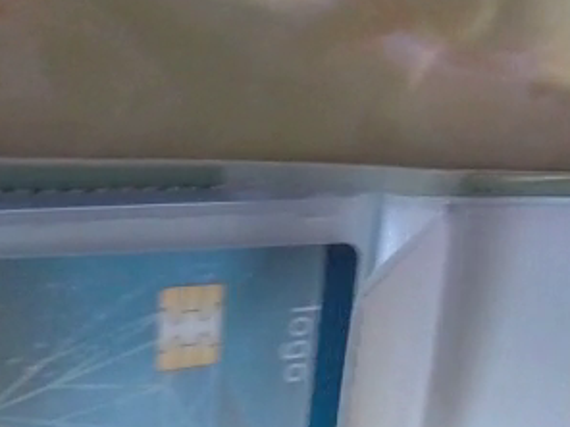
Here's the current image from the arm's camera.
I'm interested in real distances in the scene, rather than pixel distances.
Operator: What's the straight distance from the spot at <544, 204> over to the spot at <249, 370>?
Robot: Roughly 63 millimeters.
Operator: What depth does the camera see the card holder @ <517, 341> at?
Robot: Roughly 136 millimeters.
Operator: dist the spot at <312, 374> to the card holder @ <517, 341>?
Robot: Roughly 47 millimeters.
Operator: Distance of the spot at <87, 383> relative to the spot at <312, 318>?
Robot: Roughly 32 millimeters.
Operator: Does the spot at <87, 383> fall at a range of less than 55 millimeters from the camera?
Robot: No.
Operator: Is the distance from the camera to the spot at <156, 12> smaller than the distance from the camera to the spot at <409, 102>?
Robot: Yes.
Operator: which is nearer, the spot at <544, 204> or the spot at <312, 318>
Robot: The spot at <312, 318>.
Operator: Could you work out the distance between the spot at <156, 12> and the spot at <409, 102>?
Robot: Roughly 43 millimeters.
